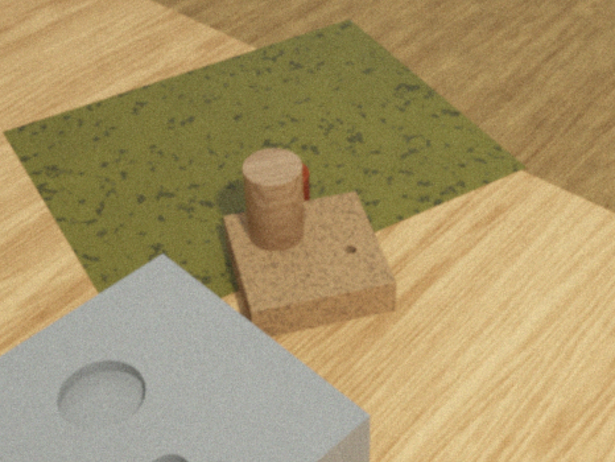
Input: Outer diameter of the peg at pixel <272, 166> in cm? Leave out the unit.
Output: 3
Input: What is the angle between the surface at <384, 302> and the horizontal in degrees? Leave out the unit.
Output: 90
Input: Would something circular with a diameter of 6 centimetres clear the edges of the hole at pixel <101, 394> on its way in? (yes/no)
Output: no
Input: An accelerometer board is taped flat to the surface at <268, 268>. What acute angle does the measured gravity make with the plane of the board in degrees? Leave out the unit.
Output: 90
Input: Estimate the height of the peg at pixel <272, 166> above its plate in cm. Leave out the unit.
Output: 5
